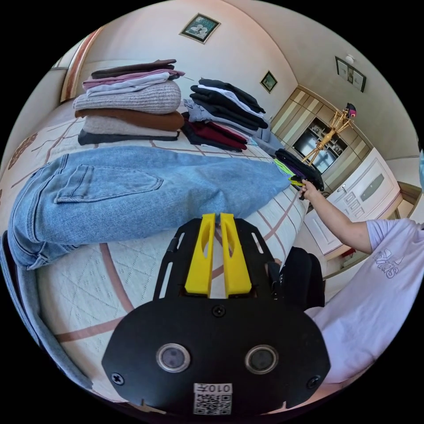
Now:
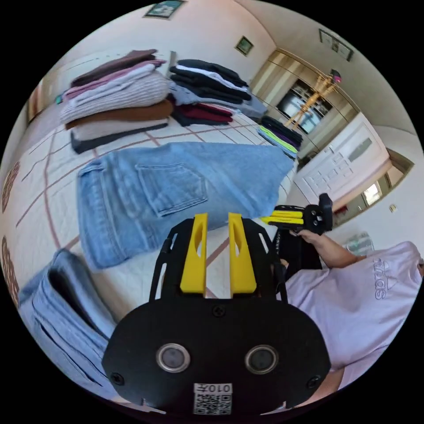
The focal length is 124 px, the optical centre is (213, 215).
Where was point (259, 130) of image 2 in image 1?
[273, 163]
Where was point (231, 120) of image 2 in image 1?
[245, 148]
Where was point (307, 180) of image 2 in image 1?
[317, 222]
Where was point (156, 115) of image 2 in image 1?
[165, 126]
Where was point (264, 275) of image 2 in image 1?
on the gripper
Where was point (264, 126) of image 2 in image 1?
[278, 159]
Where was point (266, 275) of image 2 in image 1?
on the gripper
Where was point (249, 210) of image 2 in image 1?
hidden
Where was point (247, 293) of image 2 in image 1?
on the gripper
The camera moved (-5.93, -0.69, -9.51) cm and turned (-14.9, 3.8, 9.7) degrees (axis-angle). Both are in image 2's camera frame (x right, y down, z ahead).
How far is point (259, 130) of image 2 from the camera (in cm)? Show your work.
Same point in image 1: (273, 163)
Lens distortion: too large to triangulate
Depth by eye ≈ 104.2 cm
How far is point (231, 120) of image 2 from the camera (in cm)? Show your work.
Same point in image 1: (245, 148)
Lens distortion: too large to triangulate
Depth by eye ≈ 75.7 cm
